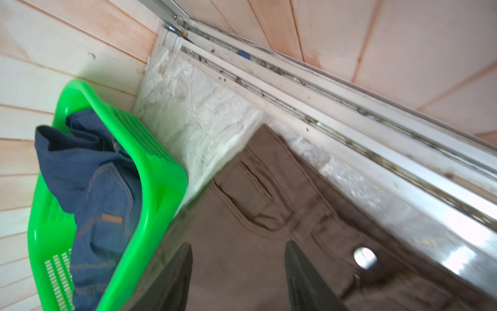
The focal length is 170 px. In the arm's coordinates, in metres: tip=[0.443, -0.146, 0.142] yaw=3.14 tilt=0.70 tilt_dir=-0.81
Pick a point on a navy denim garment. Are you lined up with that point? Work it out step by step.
Navy denim garment: at (102, 183)
Where the gripper would land, going straight down: (289, 200)
Error right in the picture ≈ -0.248 m
Error up in the picture ≈ 0.014 m
Picture right, in the arm's axes = (cos(yaw), sin(yaw)) = (cos(3.14), sin(3.14)) = (-1.000, 0.002)
Picture up, in the arm's axes = (-sin(yaw), cos(yaw)) = (-0.002, -1.000)
Move = error right * picture right + error up * picture up = -0.248 * (-1.000, 0.002) + 0.014 * (-0.002, -1.000) = (0.248, -0.014) m
Target = tip + move = (0.443, -0.146) + (0.248, -0.014) = (0.691, -0.160) m
Length of the move = sqrt(0.248^2 + (-0.014)^2) = 0.248 m
Lined up (within 0.02 m)? 0.248 >= 0.02, so no
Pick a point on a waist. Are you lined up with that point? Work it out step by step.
Waist: at (262, 136)
Where the gripper would land, going straight down: (289, 200)
Error right in the picture ≈ -0.028 m
Error up in the picture ≈ 0.071 m
Picture right, in the arm's axes = (cos(yaw), sin(yaw)) = (cos(3.14), sin(3.14)) = (-1.000, 0.002)
Picture up, in the arm's axes = (-sin(yaw), cos(yaw)) = (-0.002, -1.000)
Move = error right * picture right + error up * picture up = -0.028 * (-1.000, 0.002) + 0.071 * (-0.002, -1.000) = (0.028, -0.071) m
Target = tip + move = (0.443, -0.146) + (0.028, -0.071) = (0.471, -0.217) m
Length of the move = sqrt(0.028^2 + (-0.071)^2) = 0.076 m
Lined up (within 0.02 m)? 0.076 >= 0.02, so no
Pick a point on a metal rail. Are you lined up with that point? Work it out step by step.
Metal rail: at (349, 107)
Where the gripper would land, going straight down: (289, 200)
Error right in the picture ≈ 0.065 m
Error up in the picture ≈ 0.105 m
Picture right, in the arm's axes = (cos(yaw), sin(yaw)) = (cos(3.14), sin(3.14)) = (-1.000, 0.002)
Picture up, in the arm's axes = (-sin(yaw), cos(yaw)) = (-0.002, -1.000)
Move = error right * picture right + error up * picture up = 0.065 * (-1.000, 0.002) + 0.105 * (-0.002, -1.000) = (-0.065, -0.105) m
Target = tip + move = (0.443, -0.146) + (-0.065, -0.105) = (0.378, -0.251) m
Length of the move = sqrt((-0.065)^2 + (-0.105)^2) = 0.123 m
Lined up (within 0.02 m)? 0.123 >= 0.02, so no
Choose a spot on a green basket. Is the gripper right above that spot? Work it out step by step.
Green basket: at (161, 166)
Where the gripper would land, going straight down: (289, 200)
Error right in the picture ≈ -0.152 m
Error up in the picture ≈ 0.037 m
Picture right, in the arm's axes = (cos(yaw), sin(yaw)) = (cos(3.14), sin(3.14)) = (-1.000, 0.002)
Picture up, in the arm's axes = (-sin(yaw), cos(yaw)) = (-0.002, -1.000)
Move = error right * picture right + error up * picture up = -0.152 * (-1.000, 0.002) + 0.037 * (-0.002, -1.000) = (0.152, -0.037) m
Target = tip + move = (0.443, -0.146) + (0.152, -0.037) = (0.595, -0.183) m
Length of the move = sqrt(0.152^2 + (-0.037)^2) = 0.156 m
Lined up (within 0.02 m)? 0.156 >= 0.02, so no
